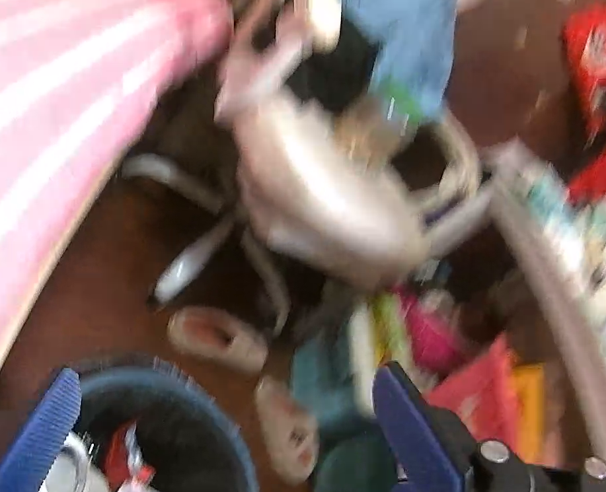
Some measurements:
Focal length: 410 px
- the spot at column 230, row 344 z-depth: 0.85 m
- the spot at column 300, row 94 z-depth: 0.75 m
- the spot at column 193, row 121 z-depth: 1.13 m
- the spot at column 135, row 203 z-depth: 0.95 m
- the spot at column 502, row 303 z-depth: 1.12 m
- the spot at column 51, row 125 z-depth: 0.28 m
